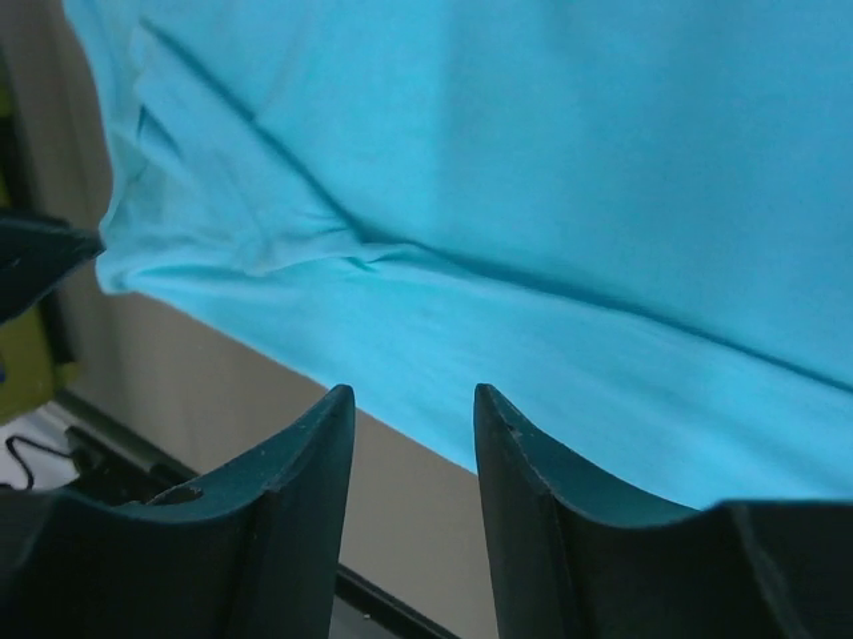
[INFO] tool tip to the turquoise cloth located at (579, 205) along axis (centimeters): 8.3
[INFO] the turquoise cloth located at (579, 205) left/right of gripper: right
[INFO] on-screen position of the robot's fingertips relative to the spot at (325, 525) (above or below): above
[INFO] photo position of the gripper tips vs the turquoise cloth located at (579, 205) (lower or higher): lower
